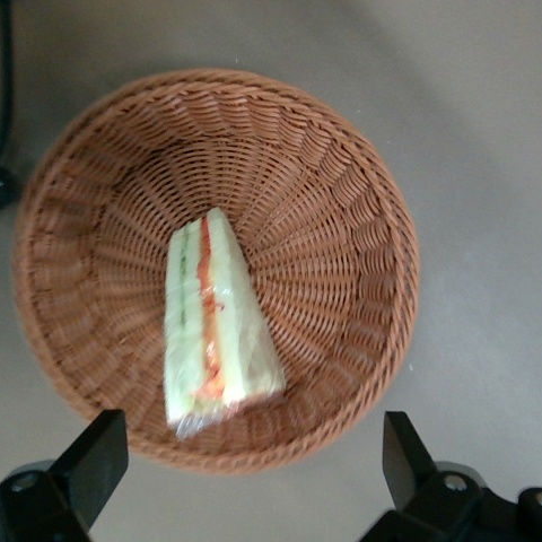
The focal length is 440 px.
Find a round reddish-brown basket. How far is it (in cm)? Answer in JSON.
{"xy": [183, 143], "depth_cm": 34.0}
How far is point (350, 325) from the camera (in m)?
0.35
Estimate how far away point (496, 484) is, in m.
0.39
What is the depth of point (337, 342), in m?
0.35
